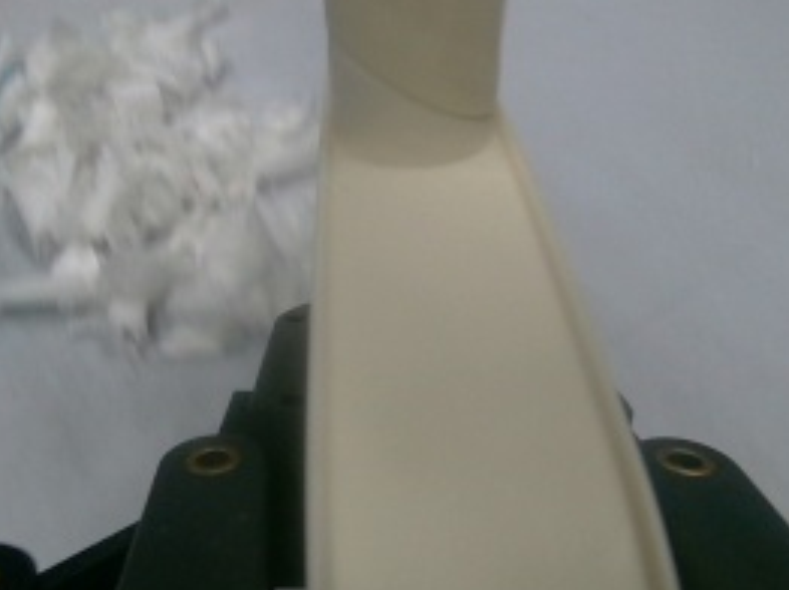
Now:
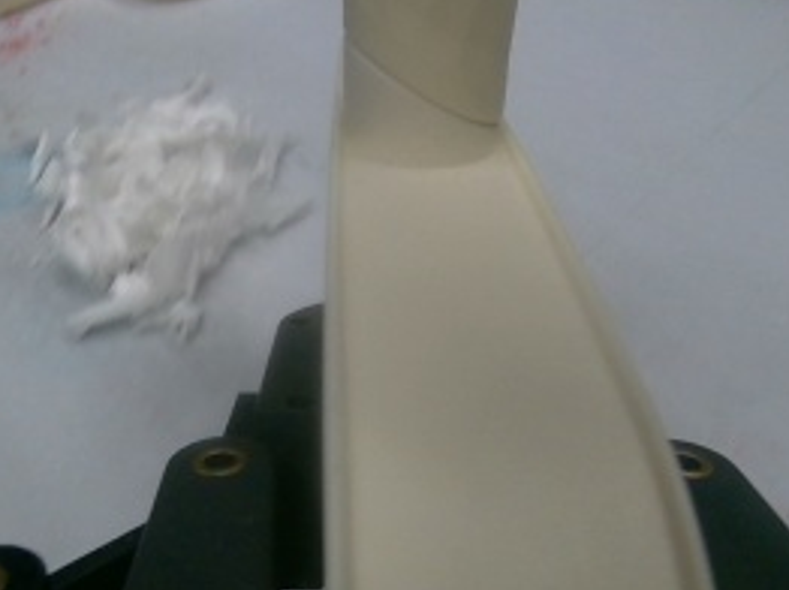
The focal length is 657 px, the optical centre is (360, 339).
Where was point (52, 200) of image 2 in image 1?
[3, 125]
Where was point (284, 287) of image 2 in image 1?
[270, 293]
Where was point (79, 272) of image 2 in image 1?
[30, 227]
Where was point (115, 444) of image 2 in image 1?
[21, 472]
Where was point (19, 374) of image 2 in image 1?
out of view
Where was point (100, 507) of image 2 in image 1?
out of view
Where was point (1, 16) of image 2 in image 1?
out of view
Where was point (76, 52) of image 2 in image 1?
out of view
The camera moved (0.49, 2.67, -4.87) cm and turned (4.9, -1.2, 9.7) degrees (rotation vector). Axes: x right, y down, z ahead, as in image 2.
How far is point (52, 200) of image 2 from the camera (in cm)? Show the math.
Same point in image 1: (3, 125)
Lens distortion: small
Without the rotation = (3, 125) rotated by (-4.9, 1.2, -9.7) degrees = (2, 247)
Shift in x = 2 − 52 = -50 px
Pixels from centre = 2 − 360 = -358 px
Depth = (focal length × move right − pixels from centre × move ahead) / shift = (657 × 0.49 − (-358) × (-4.87)) / (-50) = (321.93 − 1743.46) / (-50) = -1421.53 / (-50) = 28.4 cm
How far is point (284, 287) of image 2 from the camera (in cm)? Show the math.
Same point in image 1: (270, 293)
Lens distortion: small
Without the rotation = (270, 293) rotated by (-4.9, 1.2, -9.7) degrees = (282, 364)
Shift in y = 364 − 287 = 77 px
Pixels from centre = 364 − 339 = 25 px
Depth = (focal length × move down − pixels from centre × move ahead) / shift = (657 × 2.67 − 25 × (-4.87)) / 77 = (1754.19 − (-121.75)) / 77 = 1875.94 / 77 = 24.4 cm
